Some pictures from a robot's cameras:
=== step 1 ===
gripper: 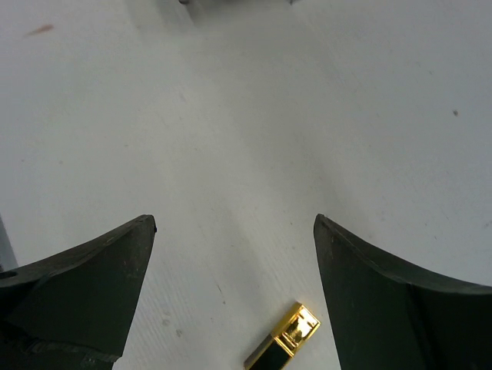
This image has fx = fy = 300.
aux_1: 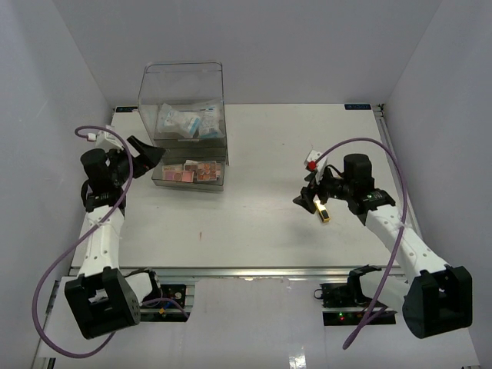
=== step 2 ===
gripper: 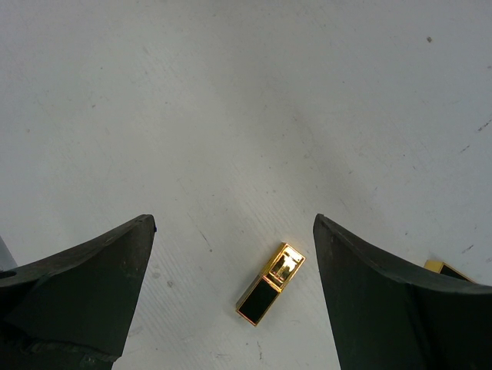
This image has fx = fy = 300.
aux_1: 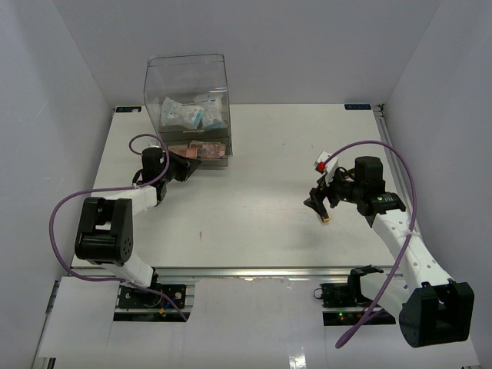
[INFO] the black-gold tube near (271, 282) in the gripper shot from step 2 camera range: 26 cm.
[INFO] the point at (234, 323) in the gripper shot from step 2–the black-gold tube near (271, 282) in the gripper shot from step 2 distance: 6 cm.
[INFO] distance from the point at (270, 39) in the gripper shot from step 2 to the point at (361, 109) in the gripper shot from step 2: 12 cm.
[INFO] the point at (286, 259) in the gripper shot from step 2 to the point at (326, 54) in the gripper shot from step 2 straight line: 22 cm.
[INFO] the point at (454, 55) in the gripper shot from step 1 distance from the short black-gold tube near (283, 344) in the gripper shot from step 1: 38 cm.
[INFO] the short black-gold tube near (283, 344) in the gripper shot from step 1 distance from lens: 25 cm.
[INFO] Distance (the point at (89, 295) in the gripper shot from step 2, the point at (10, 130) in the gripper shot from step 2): 29 cm.
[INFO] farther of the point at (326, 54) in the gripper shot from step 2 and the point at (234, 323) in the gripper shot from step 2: The point at (326, 54) in the gripper shot from step 2.
